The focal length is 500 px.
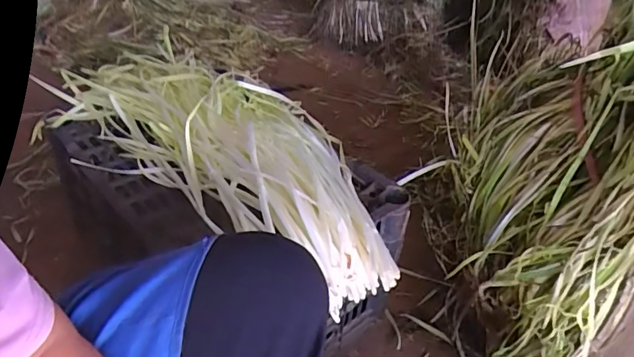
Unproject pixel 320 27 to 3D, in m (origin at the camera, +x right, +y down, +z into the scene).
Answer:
(0.013, -0.539, 1.777)

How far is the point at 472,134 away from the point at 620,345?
1.174 feet

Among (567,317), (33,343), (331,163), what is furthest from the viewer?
(331,163)

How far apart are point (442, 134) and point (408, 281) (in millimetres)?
522

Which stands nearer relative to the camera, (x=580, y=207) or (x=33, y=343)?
(x=33, y=343)

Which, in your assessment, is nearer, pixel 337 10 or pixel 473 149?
pixel 473 149

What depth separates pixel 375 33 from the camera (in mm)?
1626

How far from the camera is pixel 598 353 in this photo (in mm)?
595

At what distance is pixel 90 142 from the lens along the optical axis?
0.757 meters

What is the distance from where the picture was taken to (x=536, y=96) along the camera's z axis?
71.8 centimetres

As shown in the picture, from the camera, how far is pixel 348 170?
0.734 metres

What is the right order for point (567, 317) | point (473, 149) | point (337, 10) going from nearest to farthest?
point (567, 317) → point (473, 149) → point (337, 10)

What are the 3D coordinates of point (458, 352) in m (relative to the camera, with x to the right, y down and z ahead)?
(0.240, 0.294, 0.842)

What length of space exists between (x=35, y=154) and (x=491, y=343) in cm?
105.3

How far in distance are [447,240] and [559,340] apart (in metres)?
0.425

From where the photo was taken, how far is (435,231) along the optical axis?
3.476 ft

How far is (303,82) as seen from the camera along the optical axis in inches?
59.29

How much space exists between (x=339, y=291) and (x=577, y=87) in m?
0.433

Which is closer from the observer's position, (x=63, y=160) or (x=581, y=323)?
(x=581, y=323)

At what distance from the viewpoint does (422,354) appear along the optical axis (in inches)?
32.72

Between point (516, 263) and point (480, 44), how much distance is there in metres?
1.363

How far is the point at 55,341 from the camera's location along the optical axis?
320mm

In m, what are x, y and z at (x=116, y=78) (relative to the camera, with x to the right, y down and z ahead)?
(-0.331, -0.165, 0.819)
